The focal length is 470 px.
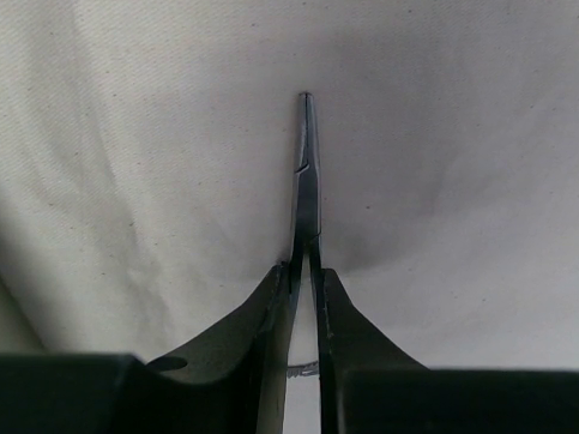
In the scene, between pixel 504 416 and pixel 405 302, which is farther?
pixel 405 302

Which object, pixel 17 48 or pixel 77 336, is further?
pixel 77 336

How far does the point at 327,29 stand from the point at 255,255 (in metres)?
0.069

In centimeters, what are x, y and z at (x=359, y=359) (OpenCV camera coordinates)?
(1.2, 2.4, 7.7)

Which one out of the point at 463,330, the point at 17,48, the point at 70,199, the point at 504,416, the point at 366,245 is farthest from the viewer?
the point at 463,330

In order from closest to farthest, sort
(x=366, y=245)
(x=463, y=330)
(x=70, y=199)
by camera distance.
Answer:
1. (x=70, y=199)
2. (x=366, y=245)
3. (x=463, y=330)

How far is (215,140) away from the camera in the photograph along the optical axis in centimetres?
11.9

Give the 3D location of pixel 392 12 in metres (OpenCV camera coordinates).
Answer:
(0.023, -0.046, 0.105)

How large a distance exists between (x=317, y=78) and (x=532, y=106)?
0.061 m

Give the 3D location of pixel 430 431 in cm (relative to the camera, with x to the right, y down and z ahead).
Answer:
(0.9, 1.4, 3.0)

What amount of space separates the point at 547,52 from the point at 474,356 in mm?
130

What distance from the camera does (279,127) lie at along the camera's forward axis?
0.389ft

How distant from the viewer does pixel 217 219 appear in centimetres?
13.3

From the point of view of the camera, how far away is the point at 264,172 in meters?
0.126

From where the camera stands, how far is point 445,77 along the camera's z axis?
0.116m

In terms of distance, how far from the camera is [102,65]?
105 mm

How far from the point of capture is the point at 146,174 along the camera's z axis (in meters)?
0.122

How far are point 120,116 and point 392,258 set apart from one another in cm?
9.1

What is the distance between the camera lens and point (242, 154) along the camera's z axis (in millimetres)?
122

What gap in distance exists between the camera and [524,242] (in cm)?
15.6

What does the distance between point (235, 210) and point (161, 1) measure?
0.183ft

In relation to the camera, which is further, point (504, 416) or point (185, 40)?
point (185, 40)

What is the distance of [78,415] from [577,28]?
132 mm
